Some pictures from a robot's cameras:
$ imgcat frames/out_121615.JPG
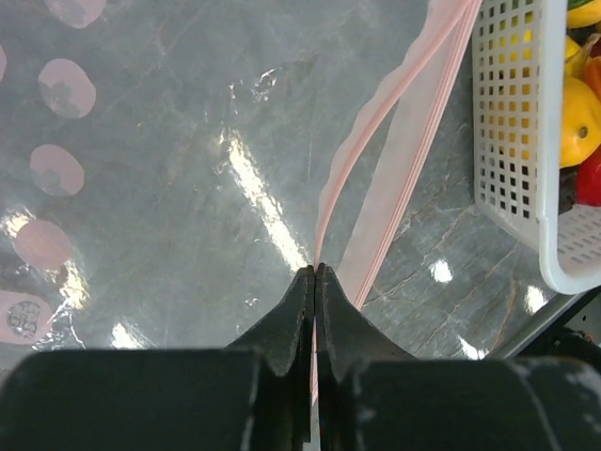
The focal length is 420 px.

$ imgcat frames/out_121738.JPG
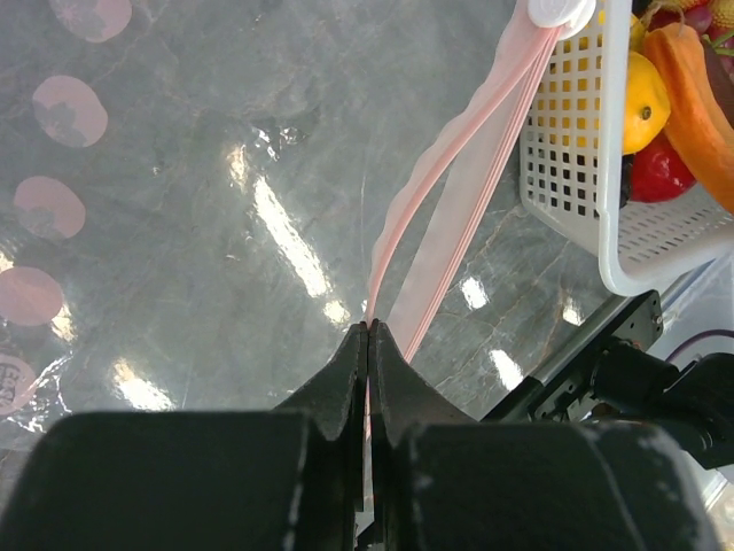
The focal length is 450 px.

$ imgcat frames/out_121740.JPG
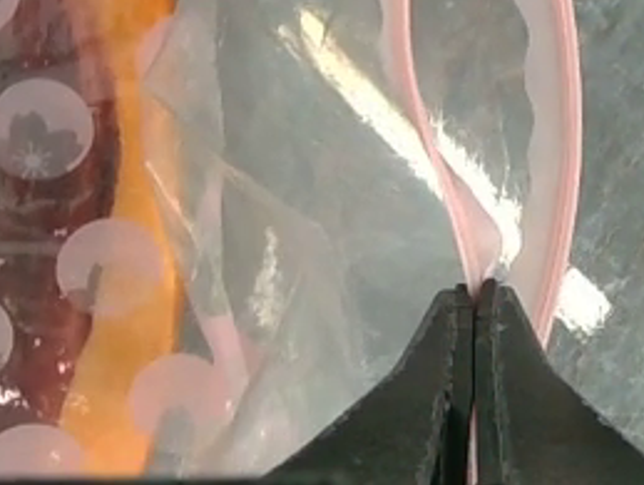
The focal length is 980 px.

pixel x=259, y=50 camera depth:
29.9 cm
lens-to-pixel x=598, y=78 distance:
34.3 cm
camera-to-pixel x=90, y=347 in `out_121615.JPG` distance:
27.5 cm
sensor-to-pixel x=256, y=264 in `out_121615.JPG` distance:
29.5 cm
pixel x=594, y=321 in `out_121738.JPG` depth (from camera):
44.9 cm
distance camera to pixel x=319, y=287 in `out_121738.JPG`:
28.6 cm
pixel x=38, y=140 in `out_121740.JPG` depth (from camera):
28.8 cm
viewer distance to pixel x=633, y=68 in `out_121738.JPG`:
24.8 cm
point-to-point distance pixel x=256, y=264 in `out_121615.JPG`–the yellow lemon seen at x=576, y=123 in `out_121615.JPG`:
22.7 cm
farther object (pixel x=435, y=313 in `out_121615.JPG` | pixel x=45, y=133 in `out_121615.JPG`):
pixel x=435, y=313 in `out_121615.JPG`
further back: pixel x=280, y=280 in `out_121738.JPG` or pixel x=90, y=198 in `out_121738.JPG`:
pixel x=280, y=280 in `out_121738.JPG`
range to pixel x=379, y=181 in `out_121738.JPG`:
28.7 cm
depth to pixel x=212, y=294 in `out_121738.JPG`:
25.3 cm
